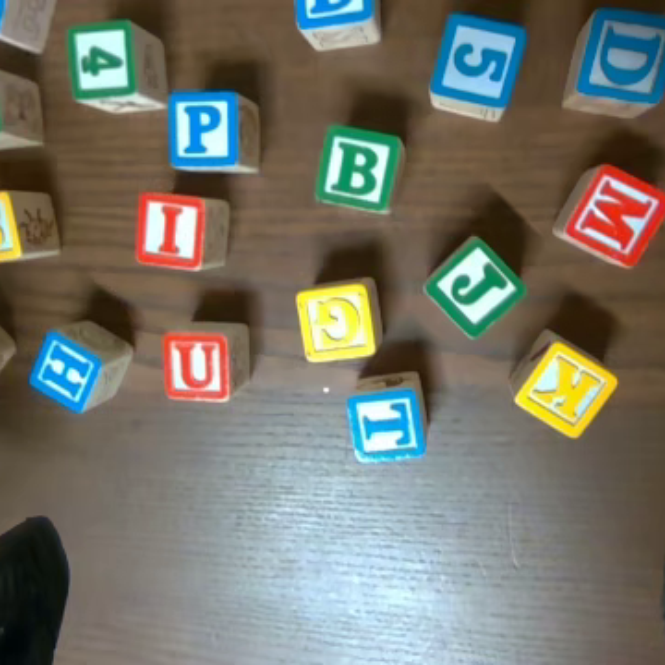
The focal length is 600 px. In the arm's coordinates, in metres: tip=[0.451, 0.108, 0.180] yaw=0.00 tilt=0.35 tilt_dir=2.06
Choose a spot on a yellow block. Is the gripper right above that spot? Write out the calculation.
Yellow block: pixel (568, 388)
Going straight down, the gripper lands at: (416, 357)
Error right in the picture ~ 0.062 m
Error up in the picture ~ -0.005 m
Picture right, in the arm's axes = (cos(yaw), sin(yaw)) = (cos(0.00), sin(0.00)) = (1.000, 0.000)
Picture up, in the arm's axes = (-sin(yaw), cos(yaw)) = (0.000, 1.000)
Move = error right * picture right + error up * picture up = 0.062 * (1.000, 0.000) + (-0.005) * (0.000, 1.000) = (0.062, -0.005) m
Target = tip + move = (0.451, 0.108) + (0.062, -0.005) = (0.513, 0.103) m
Length of the move = sqrt(0.062**2 + (-0.005)**2) = 0.062 m
Lined up (within 0.02 m)? 0.062 >= 0.02, so no
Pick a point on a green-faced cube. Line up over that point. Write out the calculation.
Green-faced cube: pixel (362, 159)
Going straight down, the gripper lands at: (416, 357)
Error right in the picture ~ -0.021 m
Error up in the picture ~ 0.084 m
Picture right, in the arm's axes = (cos(yaw), sin(yaw)) = (cos(0.00), sin(0.00)) = (1.000, 0.000)
Picture up, in the arm's axes = (-sin(yaw), cos(yaw)) = (0.000, 1.000)
Move = error right * picture right + error up * picture up = -0.021 * (1.000, 0.000) + 0.084 * (0.000, 1.000) = (-0.021, 0.084) m
Target = tip + move = (0.451, 0.108) + (-0.021, 0.084) = (0.430, 0.192) m
Length of the move = sqrt((-0.021)**2 + 0.084**2) = 0.087 m
Lined up before moving (within 0.02 m)? 0.087 >= 0.02, so no
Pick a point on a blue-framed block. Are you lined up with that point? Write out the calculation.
Blue-framed block: pixel (507, 30)
Going straight down, the gripper lands at: (416, 357)
Error right in the picture ~ 0.032 m
Error up in the picture ~ 0.130 m
Picture right, in the arm's axes = (cos(yaw), sin(yaw)) = (cos(0.00), sin(0.00)) = (1.000, 0.000)
Picture up, in the arm's axes = (-sin(yaw), cos(yaw)) = (0.000, 1.000)
Move = error right * picture right + error up * picture up = 0.032 * (1.000, 0.000) + 0.130 * (0.000, 1.000) = (0.032, 0.130) m
Target = tip + move = (0.451, 0.108) + (0.032, 0.130) = (0.483, 0.238) m
Length of the move = sqrt(0.032**2 + 0.130**2) = 0.134 m
Lined up (within 0.02 m)? 0.134 >= 0.02, so no
